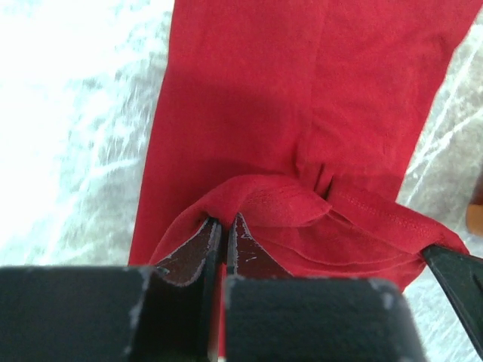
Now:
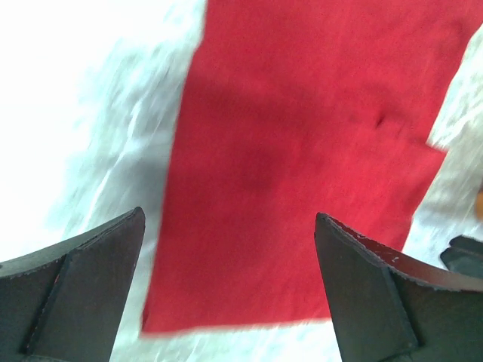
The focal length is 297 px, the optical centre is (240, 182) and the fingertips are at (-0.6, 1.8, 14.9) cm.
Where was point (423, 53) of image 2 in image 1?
[405, 67]
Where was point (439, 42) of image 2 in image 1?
[422, 55]
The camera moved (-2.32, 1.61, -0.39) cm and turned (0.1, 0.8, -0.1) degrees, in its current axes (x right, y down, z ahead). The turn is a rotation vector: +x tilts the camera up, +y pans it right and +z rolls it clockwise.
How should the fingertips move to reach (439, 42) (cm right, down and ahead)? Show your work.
In image 1: (422, 55)
Lens distortion: small
With the camera's turn undone = (422, 55) rotated by (-0.1, -0.8, 0.1) degrees = (416, 57)
Shift in x = 416 - 439 = -23 px
Pixels from centre = 416 - 240 = 176 px
Depth = (focal length * move right - pixels from centre * move ahead) / shift = (297 * (-2.32) - 176 * (-0.39)) / (-23) = (-689.04 - (-68.64)) / (-23) = -620.4 / (-23) = 27.0 cm
Right of the camera ~ 18.4 cm
Down from the camera ~ -13.0 cm
From the fingertips = (right, down, depth) - fingertips = (18.4, -13.0, 27.0) - (-0.6, 1.8, 14.9) = (19.0, -14.8, 12.1) cm
Between the fingers? no
